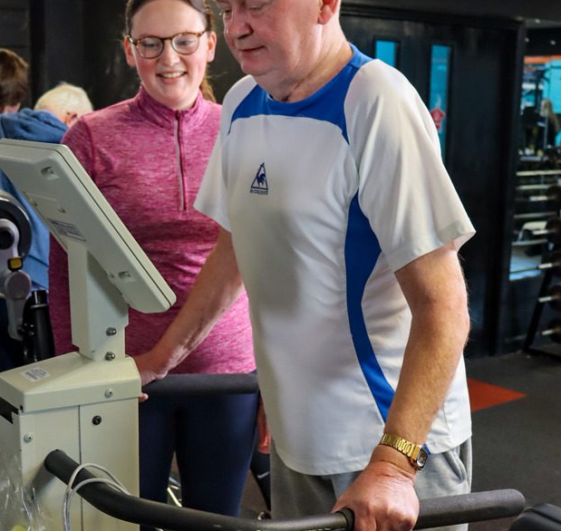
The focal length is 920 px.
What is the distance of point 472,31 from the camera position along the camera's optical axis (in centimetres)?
567

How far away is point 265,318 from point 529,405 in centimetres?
380

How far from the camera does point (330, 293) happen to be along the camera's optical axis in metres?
1.47

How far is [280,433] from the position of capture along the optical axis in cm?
162

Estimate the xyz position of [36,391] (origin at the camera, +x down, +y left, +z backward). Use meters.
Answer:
(0.18, 0.34, -1.28)

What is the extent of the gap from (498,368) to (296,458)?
4.42 meters

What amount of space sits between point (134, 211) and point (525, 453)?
9.44 feet

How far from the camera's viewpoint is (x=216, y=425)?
2.00 m

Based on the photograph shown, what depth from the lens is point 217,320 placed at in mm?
1869

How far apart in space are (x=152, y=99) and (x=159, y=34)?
5.8 inches

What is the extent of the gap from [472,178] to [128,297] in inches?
186

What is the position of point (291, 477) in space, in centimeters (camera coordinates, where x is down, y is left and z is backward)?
(37, -2, -164)

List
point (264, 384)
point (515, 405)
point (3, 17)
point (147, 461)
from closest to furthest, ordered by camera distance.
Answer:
point (264, 384) → point (147, 461) → point (515, 405) → point (3, 17)

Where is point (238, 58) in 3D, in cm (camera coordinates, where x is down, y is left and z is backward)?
(-34, 7, -148)

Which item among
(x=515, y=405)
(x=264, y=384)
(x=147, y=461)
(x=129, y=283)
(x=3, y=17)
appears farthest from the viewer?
(x=3, y=17)

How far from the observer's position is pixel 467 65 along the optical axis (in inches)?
223

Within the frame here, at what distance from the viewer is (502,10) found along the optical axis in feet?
18.9

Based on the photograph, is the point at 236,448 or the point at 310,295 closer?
the point at 310,295

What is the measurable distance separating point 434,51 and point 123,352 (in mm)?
4473

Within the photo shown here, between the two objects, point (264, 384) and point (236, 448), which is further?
point (236, 448)

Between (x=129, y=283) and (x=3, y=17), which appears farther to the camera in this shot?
(x=3, y=17)

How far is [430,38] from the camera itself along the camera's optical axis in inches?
215

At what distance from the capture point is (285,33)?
1419 mm
